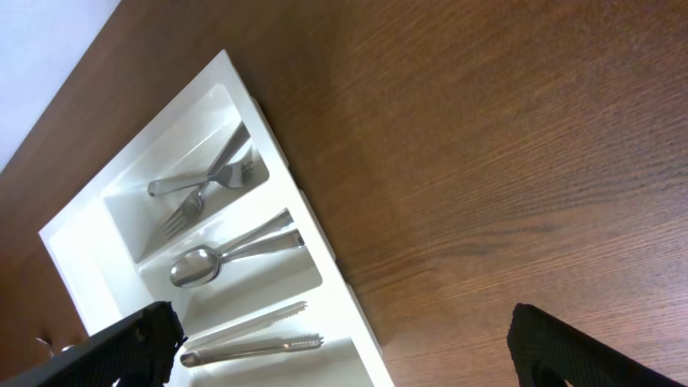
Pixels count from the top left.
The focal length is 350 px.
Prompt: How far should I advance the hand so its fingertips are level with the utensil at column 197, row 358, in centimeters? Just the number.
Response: 24.8

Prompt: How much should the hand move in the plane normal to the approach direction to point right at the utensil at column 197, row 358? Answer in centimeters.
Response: left by 18.9, then down by 31.3

